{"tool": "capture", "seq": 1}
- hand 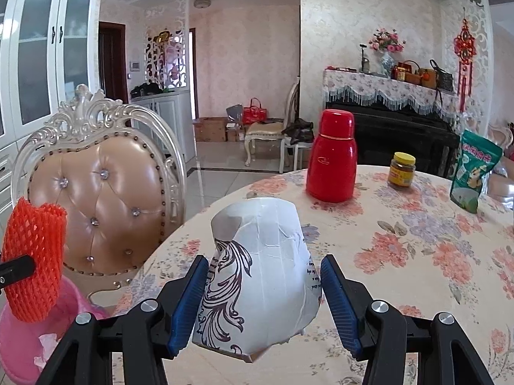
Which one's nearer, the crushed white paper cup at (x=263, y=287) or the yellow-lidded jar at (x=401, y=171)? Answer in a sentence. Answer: The crushed white paper cup is the nearer one.
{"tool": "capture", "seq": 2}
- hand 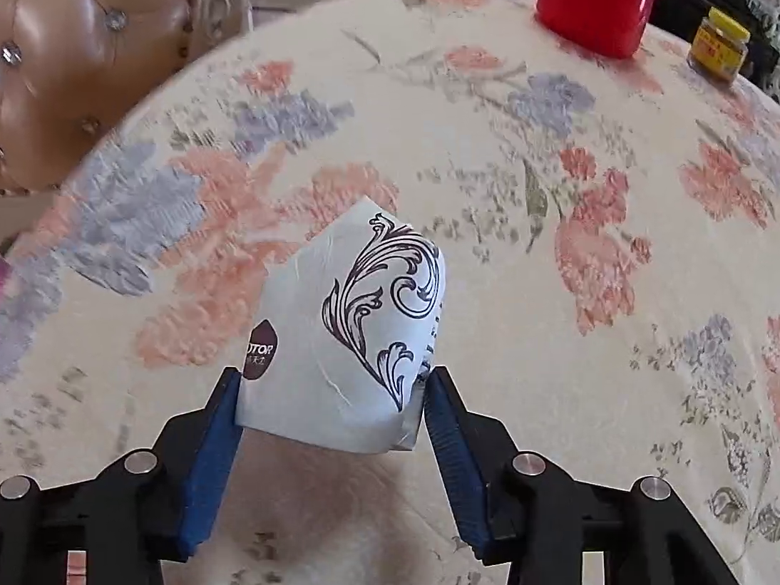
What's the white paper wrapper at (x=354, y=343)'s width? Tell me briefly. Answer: About 4.2 centimetres.
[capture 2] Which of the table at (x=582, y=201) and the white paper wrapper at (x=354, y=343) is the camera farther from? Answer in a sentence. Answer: The table sits farther back.
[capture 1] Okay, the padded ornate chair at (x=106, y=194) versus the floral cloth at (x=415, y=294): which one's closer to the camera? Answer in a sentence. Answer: It looks like the floral cloth is nearer.
